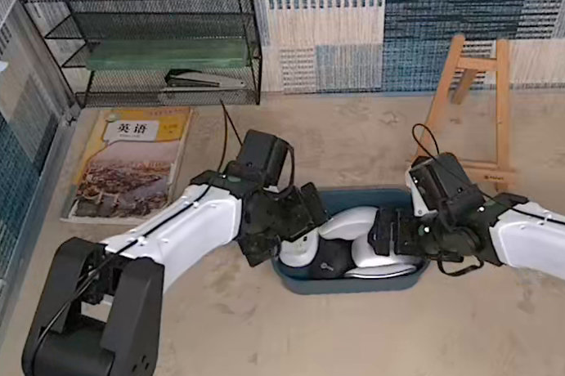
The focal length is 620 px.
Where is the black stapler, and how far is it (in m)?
(178, 77), 1.105 m
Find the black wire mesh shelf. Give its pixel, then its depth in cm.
(177, 46), 113.2 cm
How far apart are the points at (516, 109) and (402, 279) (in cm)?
46.4
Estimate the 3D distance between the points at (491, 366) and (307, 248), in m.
0.32
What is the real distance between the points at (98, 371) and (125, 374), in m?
0.02
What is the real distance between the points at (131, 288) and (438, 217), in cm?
43.5
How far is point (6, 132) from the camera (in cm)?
106.1
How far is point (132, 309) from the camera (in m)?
0.50
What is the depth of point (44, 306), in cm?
51.1
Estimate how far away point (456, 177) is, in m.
0.77
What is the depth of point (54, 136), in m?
1.23
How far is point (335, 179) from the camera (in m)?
1.10
